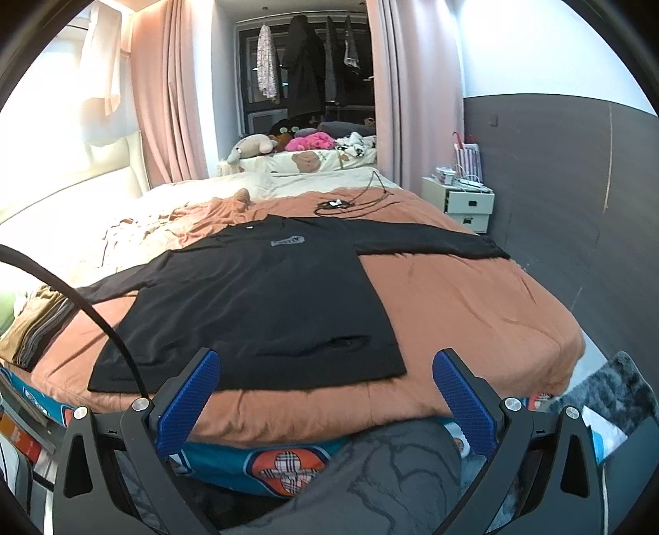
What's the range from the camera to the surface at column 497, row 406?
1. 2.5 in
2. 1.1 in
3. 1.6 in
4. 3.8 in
1.
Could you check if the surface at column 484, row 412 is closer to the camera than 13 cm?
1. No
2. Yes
2.
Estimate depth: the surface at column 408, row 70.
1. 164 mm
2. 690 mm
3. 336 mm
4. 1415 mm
4.
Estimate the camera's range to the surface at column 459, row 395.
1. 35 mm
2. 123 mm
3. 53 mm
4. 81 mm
4.
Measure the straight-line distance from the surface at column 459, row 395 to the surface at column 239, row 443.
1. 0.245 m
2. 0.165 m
1.
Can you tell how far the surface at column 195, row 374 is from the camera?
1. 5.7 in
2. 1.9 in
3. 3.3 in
3.
